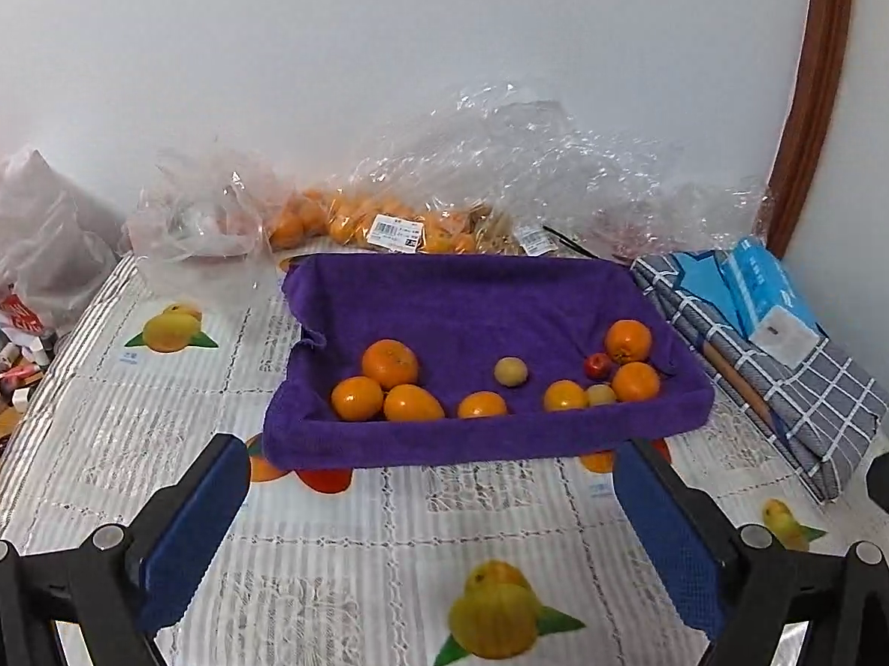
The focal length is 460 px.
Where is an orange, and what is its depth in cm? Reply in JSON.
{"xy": [408, 404], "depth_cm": 30.4}
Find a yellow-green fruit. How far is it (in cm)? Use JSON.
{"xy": [491, 621], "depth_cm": 21.2}
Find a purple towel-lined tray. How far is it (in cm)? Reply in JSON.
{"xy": [467, 312], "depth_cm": 43.7}
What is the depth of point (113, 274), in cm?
42.4
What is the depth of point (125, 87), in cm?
45.1
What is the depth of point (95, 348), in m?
0.334
